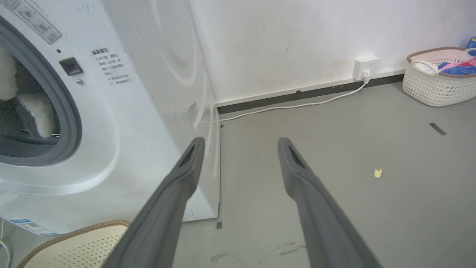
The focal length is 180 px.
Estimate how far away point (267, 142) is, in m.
0.729
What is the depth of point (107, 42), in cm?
20.7
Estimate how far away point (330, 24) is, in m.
0.689
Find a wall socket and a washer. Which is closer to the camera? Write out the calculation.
Wall socket: pixel (367, 62), depth ≈ 76.3 cm
Washer: pixel (113, 60), depth ≈ 22.0 cm
Compare the depths: 22.0 < 76.3
Answer: washer
